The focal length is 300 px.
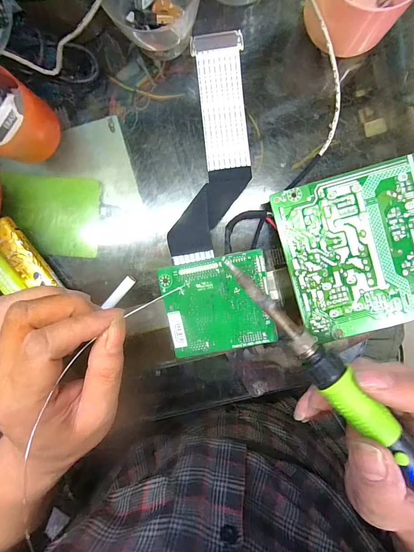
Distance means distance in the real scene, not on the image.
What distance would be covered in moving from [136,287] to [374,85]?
0.297 metres

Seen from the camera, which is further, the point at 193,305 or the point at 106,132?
the point at 106,132

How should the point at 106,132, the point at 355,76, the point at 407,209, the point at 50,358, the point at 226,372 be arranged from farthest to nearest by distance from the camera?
the point at 226,372 → the point at 355,76 → the point at 106,132 → the point at 407,209 → the point at 50,358

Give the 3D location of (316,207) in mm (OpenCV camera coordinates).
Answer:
(77, -48, 211)

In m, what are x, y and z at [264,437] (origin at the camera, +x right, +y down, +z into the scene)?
(0.069, 0.193, 0.356)

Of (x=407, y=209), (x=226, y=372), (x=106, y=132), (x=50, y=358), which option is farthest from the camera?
(x=226, y=372)

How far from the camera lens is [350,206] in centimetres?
21.0

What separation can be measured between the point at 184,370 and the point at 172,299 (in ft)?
0.587

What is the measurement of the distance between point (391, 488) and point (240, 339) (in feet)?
0.385

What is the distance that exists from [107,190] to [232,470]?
0.272 meters

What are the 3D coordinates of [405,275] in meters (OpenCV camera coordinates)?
(0.139, 0.000, 0.210)

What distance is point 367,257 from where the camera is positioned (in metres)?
0.211

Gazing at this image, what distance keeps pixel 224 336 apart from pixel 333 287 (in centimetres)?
8.6

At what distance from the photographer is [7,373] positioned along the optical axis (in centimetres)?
16.5

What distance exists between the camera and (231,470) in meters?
0.264

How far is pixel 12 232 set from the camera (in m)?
0.235

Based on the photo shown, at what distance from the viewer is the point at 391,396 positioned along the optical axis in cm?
14.5

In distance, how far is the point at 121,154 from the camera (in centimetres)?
27.0

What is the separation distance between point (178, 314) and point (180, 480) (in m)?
0.144

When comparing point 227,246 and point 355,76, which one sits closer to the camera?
point 227,246

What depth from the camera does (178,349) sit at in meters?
0.230

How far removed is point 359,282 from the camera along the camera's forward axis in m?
0.212
